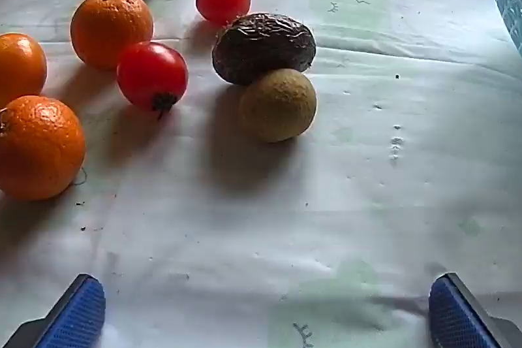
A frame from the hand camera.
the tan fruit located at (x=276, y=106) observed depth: 136 mm
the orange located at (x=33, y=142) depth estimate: 116 mm
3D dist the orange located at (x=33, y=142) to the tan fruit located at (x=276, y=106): 83 mm
